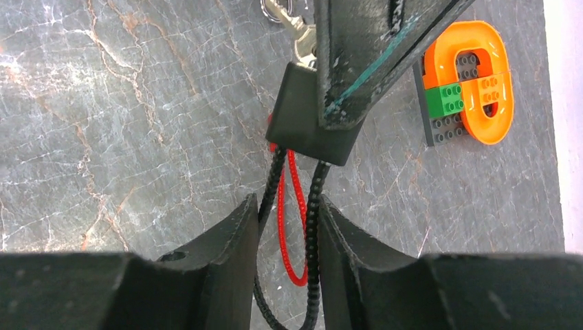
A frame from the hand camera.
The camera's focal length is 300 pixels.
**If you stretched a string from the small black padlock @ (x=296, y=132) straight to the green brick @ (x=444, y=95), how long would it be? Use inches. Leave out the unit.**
10.4

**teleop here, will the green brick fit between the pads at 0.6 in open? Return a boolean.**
false

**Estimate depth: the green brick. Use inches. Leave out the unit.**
12.3

